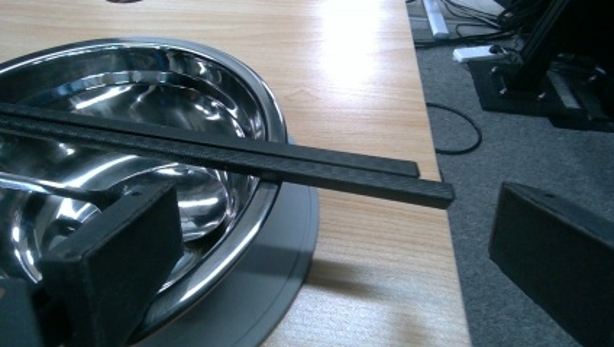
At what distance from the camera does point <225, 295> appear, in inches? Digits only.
4.7

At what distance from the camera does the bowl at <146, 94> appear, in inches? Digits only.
5.9

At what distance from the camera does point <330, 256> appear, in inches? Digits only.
5.3

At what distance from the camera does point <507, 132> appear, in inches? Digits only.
41.1

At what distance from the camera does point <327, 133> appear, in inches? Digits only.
7.1

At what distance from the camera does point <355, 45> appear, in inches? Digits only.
9.3

